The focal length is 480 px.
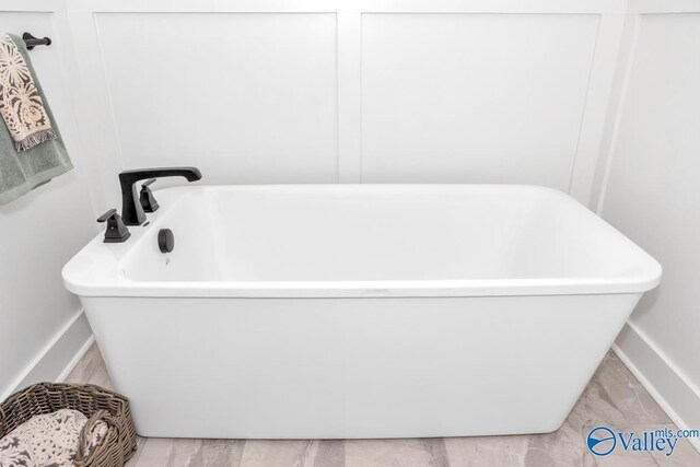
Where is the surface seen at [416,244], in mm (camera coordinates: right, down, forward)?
(248, 41, 1786)

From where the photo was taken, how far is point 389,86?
1.76 metres

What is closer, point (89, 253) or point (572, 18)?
point (89, 253)

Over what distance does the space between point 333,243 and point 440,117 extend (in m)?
0.63

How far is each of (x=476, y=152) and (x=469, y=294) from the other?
3.00 ft

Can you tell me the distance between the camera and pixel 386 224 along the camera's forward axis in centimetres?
176

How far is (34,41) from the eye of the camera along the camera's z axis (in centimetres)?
141

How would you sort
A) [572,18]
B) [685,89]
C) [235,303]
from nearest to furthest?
[235,303], [685,89], [572,18]

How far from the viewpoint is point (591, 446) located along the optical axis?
139 centimetres

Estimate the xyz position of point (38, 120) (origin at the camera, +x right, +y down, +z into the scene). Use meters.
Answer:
(-0.85, -0.31, 1.29)

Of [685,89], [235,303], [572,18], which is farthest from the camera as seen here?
[572,18]

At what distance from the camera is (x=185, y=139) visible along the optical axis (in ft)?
5.98

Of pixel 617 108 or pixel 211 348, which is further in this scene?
pixel 617 108

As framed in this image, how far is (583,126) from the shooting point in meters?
1.84

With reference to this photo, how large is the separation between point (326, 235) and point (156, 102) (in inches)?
31.5

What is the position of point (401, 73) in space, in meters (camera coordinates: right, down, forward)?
(0.19, -0.58, 1.75)

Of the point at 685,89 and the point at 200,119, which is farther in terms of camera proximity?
the point at 200,119

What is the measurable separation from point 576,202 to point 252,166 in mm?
1195

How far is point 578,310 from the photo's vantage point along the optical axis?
1161mm

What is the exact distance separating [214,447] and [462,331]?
2.59 ft

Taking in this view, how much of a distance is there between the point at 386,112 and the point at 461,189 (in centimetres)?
40

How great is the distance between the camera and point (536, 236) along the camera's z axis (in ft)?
5.57

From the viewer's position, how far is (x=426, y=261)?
5.92 ft
